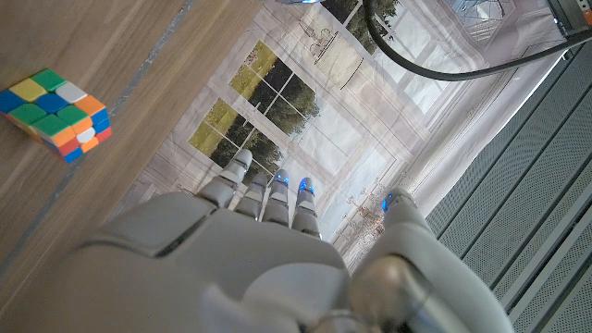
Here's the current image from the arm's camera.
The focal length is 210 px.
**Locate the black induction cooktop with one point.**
I can't see the black induction cooktop here.

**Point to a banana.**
I don't see a banana.

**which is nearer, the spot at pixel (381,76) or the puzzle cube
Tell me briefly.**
The nearer one is the puzzle cube.

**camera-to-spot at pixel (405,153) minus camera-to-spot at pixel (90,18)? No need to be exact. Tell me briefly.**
49 cm behind.

